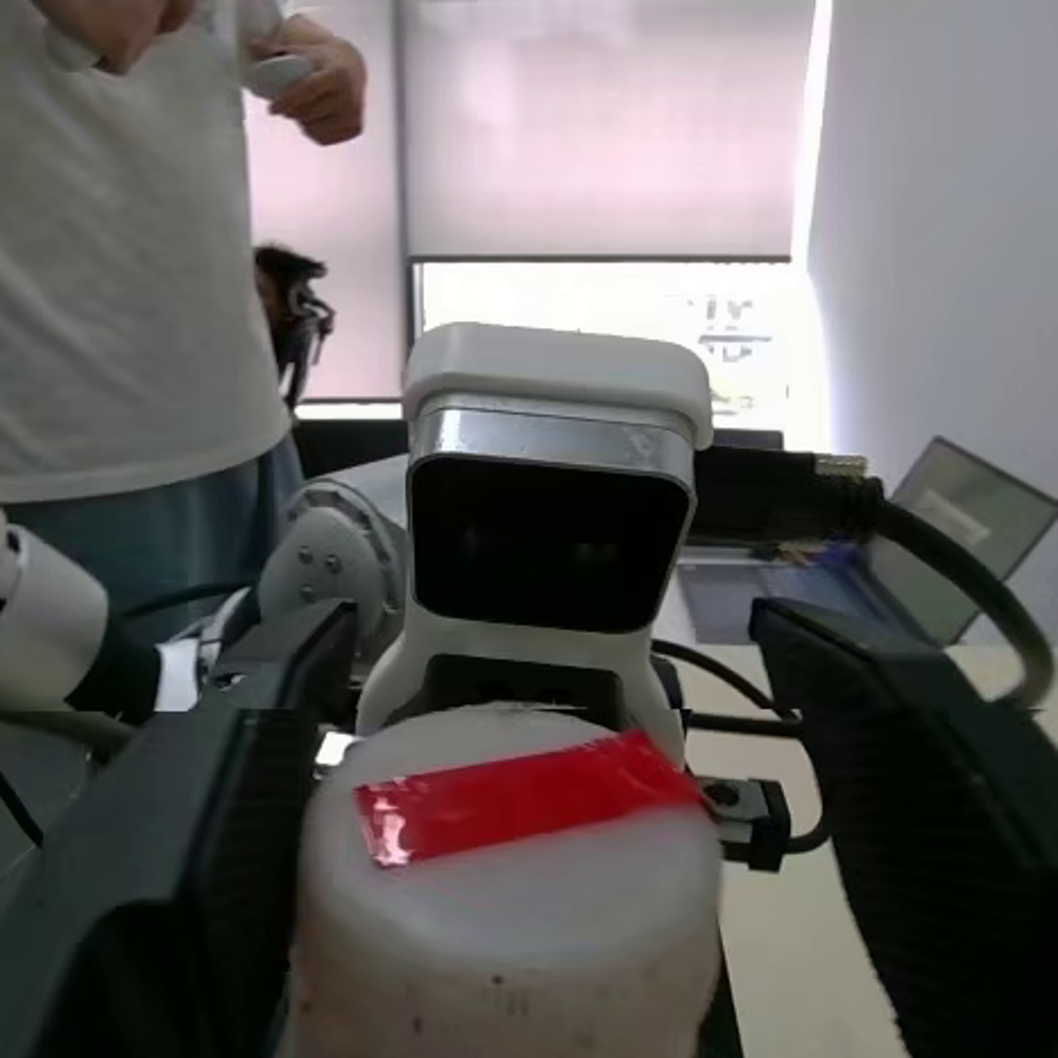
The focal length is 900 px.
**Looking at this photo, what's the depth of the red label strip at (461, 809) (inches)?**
Approximately 3.3 in.

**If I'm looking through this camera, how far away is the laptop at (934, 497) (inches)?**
Approximately 42.4 in.

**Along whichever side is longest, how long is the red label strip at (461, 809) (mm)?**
Approximately 32 mm.

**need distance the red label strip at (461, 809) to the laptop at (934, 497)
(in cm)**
Approximately 114.6 cm.

